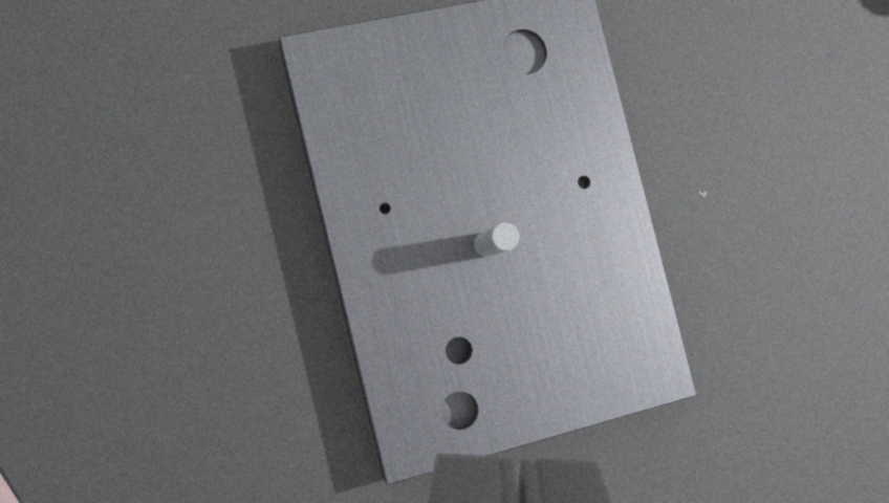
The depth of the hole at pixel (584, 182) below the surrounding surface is 7 mm.
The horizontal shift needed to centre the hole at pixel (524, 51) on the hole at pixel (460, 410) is 129 mm.
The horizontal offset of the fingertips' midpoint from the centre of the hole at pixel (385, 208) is 62 mm.
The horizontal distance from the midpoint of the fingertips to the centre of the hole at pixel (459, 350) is 30 mm.
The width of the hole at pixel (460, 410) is 13 mm.
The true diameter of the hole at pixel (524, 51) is 17 mm.
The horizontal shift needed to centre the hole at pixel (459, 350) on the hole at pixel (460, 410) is 20 mm.
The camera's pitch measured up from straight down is 11°.
